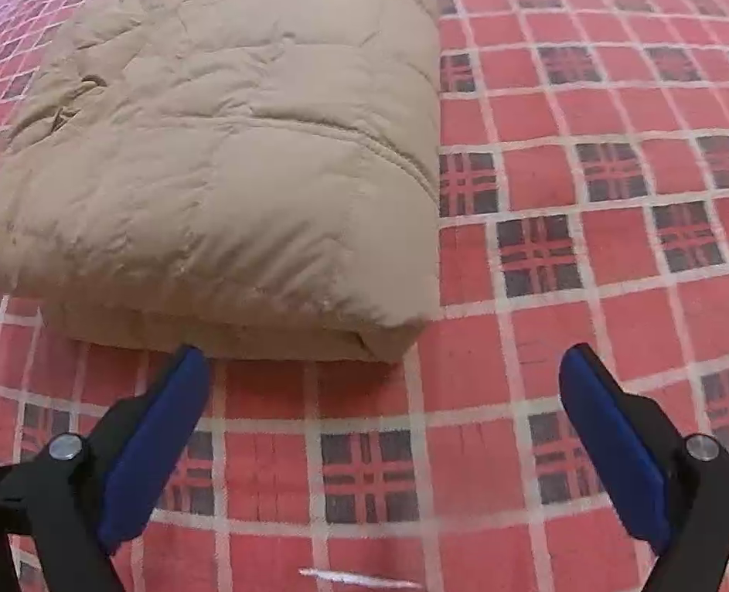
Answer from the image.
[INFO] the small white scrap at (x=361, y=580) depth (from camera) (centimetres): 17.7
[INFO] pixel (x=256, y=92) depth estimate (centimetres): 17.7
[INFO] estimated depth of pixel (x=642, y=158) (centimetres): 22.3
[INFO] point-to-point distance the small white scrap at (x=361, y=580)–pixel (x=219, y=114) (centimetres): 20.3
